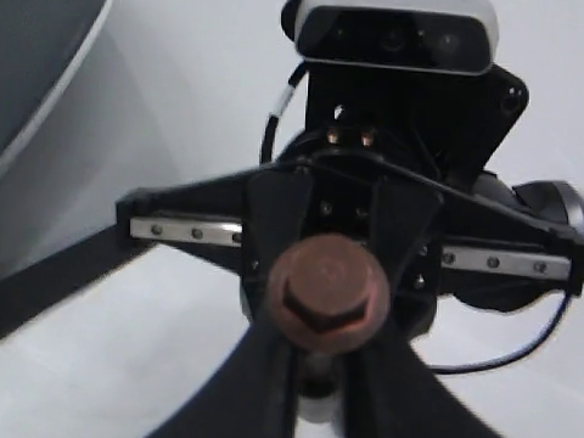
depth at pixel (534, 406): 65.1 centimetres
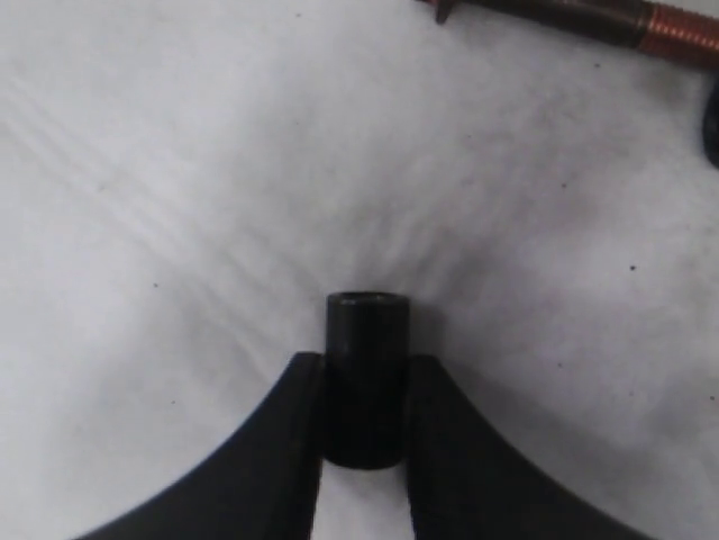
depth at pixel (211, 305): 12.7 centimetres
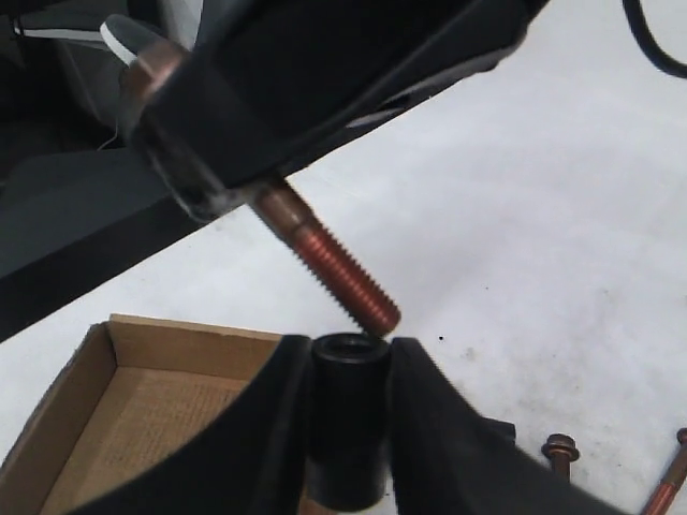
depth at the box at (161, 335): 31.3 centimetres
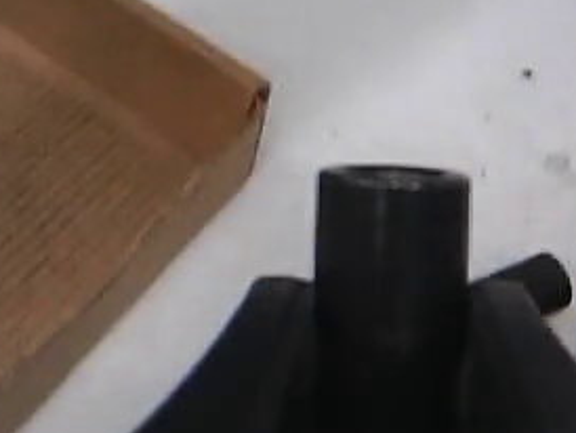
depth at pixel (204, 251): 30.5 centimetres
